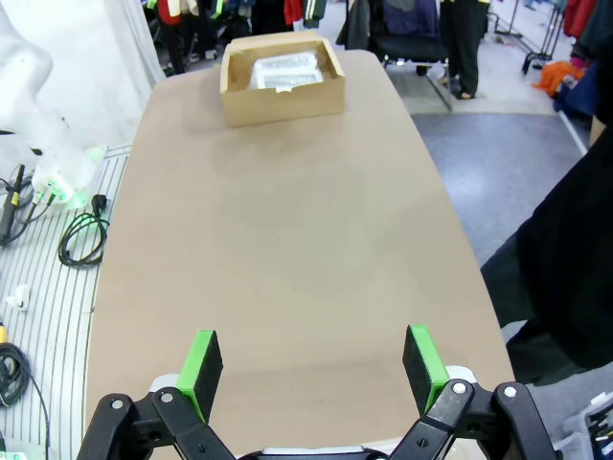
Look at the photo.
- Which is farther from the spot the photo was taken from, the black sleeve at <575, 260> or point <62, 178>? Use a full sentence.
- Between the black sleeve at <575, 260> and point <62, 178>, the more distant from the lens is point <62, 178>.
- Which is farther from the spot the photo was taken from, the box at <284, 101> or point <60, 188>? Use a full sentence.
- Between the box at <284, 101> and point <60, 188>, the more distant from the lens is point <60, 188>.
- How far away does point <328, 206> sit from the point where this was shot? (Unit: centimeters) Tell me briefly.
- Point <328, 206> lies at roughly 55.7 cm from the camera.
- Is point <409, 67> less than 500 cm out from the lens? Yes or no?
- Yes.
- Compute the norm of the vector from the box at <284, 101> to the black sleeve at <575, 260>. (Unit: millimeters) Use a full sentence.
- The straight-line distance between the box at <284, 101> and the black sleeve at <575, 260> is 586 mm.
